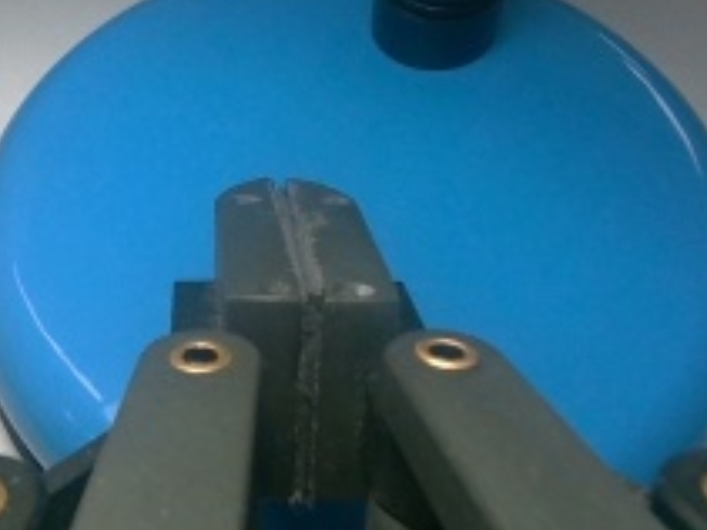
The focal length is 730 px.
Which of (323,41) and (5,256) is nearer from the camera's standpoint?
(5,256)

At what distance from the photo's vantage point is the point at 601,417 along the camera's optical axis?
0.11m

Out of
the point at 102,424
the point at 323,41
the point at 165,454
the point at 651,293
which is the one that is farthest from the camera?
the point at 323,41

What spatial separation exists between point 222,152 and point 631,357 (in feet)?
0.24

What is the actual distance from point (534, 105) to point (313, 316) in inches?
3.08

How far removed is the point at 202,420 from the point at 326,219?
4.0cm

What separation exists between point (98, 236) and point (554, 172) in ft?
0.26

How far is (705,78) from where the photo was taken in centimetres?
18.2

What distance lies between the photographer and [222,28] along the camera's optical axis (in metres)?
0.14

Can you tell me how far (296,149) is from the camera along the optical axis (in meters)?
0.13

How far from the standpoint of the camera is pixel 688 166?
0.443 ft

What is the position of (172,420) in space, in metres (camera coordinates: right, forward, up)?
(-0.016, 0.061, -0.013)

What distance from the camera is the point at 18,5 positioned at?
0.18m

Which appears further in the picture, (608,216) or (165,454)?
(608,216)

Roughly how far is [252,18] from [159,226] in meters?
0.05

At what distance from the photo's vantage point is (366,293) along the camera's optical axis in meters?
0.08

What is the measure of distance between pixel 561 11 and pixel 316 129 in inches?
2.30

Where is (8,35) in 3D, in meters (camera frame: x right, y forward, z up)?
(-0.089, 0.174, 0.059)

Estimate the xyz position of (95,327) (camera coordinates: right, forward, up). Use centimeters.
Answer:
(-4.0, 10.8, -1.0)

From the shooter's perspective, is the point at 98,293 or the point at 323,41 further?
the point at 323,41

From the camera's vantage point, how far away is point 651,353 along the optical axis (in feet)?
0.38

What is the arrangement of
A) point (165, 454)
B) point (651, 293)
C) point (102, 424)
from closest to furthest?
point (165, 454) < point (102, 424) < point (651, 293)

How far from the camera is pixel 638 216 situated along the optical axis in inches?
5.04
